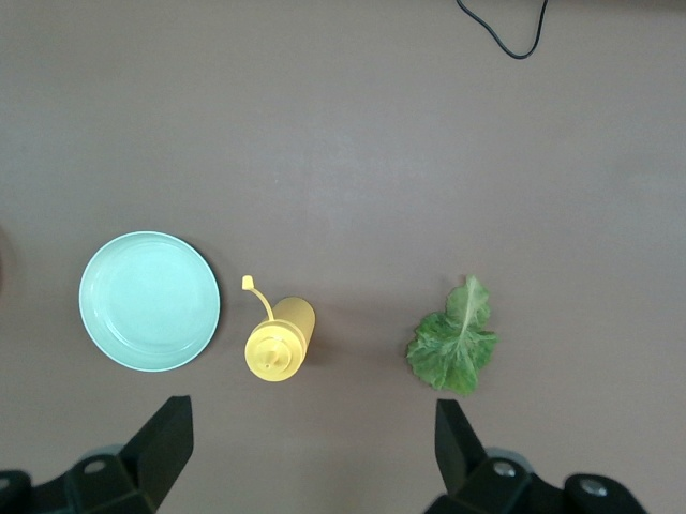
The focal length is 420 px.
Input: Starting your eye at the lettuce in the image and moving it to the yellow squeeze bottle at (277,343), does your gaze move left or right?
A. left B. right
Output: A
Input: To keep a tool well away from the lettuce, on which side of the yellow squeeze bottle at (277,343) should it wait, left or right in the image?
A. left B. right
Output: A
